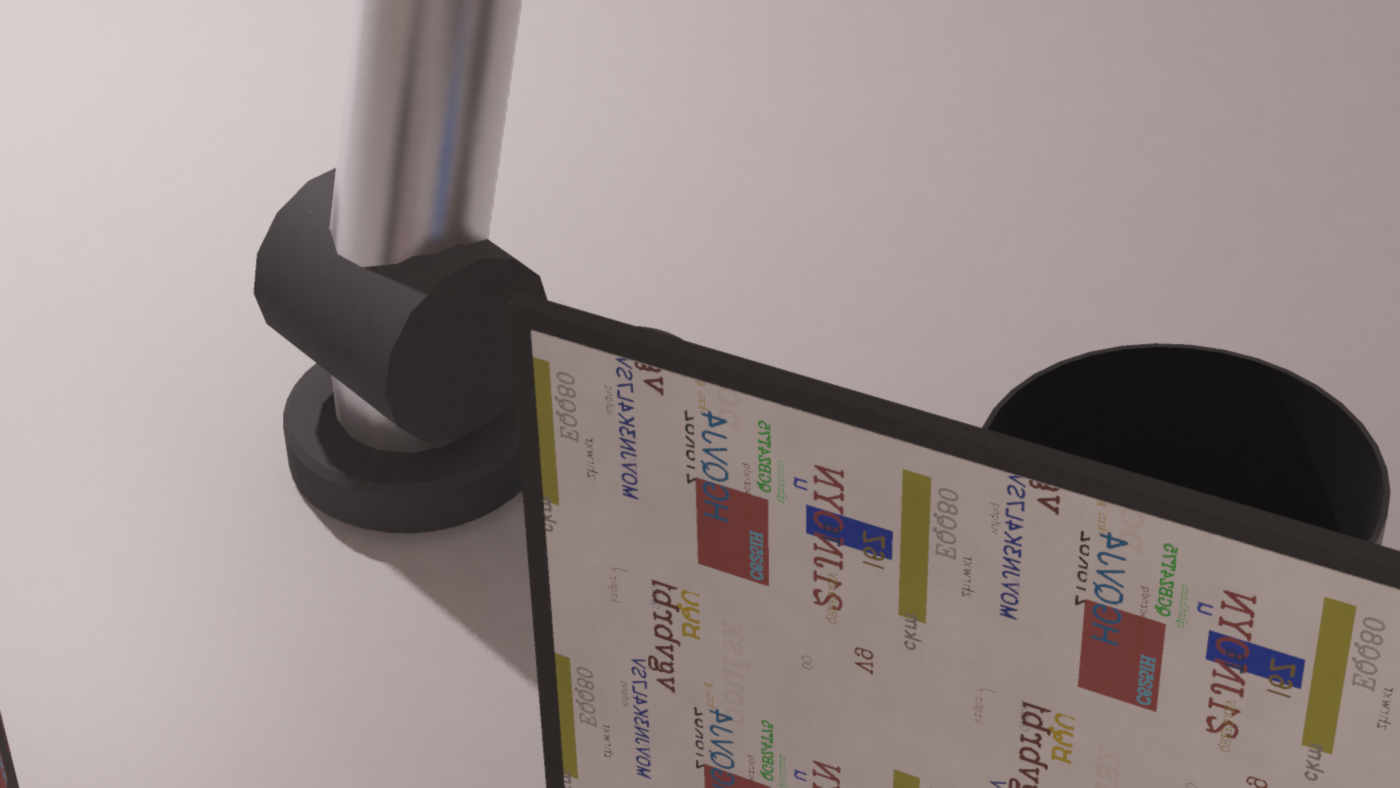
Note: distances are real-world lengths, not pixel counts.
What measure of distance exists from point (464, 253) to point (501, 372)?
79mm

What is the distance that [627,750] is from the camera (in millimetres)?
1115

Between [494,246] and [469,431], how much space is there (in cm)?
10.3

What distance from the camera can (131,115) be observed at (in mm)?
1881

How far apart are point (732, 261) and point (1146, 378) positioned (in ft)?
1.080

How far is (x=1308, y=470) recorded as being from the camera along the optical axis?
1.491 m

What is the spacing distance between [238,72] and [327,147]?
11.1cm

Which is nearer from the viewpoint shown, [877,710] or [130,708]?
[877,710]

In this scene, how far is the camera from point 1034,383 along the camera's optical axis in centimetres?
147.5

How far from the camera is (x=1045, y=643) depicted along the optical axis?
977 mm

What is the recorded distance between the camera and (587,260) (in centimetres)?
175.0

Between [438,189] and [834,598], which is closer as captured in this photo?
[834,598]

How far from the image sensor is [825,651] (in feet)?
3.379

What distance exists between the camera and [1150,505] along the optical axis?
3.019 ft

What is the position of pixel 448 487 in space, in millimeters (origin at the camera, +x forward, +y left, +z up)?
(1545, 133, -49)

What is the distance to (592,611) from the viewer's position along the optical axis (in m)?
1.076

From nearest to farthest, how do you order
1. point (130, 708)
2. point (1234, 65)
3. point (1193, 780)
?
point (1193, 780) < point (130, 708) < point (1234, 65)

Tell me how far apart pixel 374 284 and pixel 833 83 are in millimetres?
496

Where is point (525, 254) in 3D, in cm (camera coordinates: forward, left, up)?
(175.6, 10.5, 8.4)

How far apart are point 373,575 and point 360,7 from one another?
301mm

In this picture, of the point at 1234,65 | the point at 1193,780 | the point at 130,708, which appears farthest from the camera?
the point at 1234,65

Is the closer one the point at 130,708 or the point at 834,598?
the point at 834,598

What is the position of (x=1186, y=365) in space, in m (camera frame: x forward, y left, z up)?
(1.496, -0.249, 0.015)
